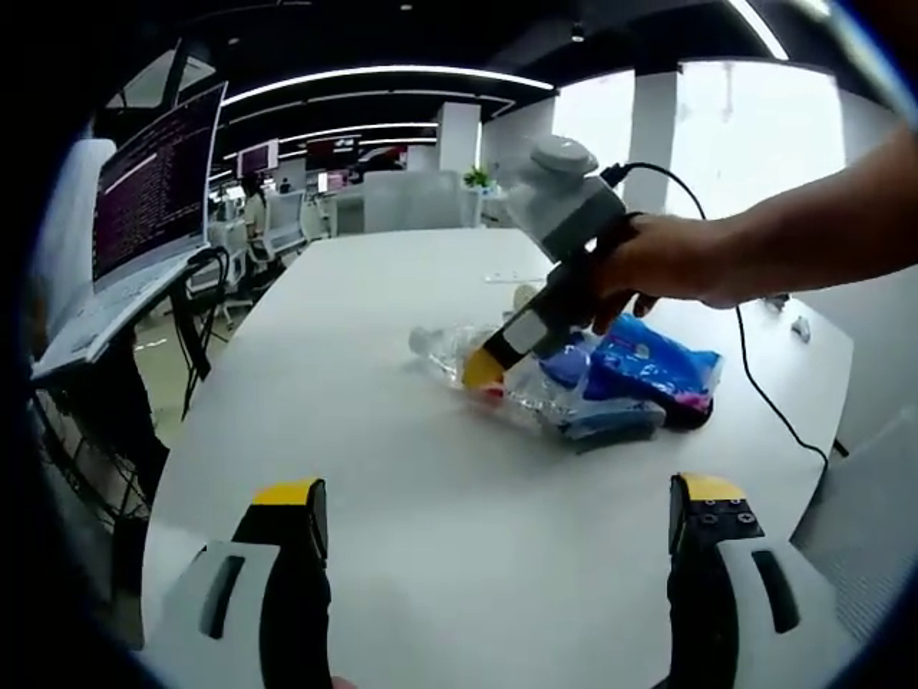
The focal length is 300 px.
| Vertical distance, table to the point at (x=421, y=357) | 0.0 centimeters |
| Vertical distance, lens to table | 18.4 centimeters |
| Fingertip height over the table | 7.4 centimeters |
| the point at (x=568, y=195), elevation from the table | 18.0 centimeters |
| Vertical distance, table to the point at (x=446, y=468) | 0.0 centimeters |
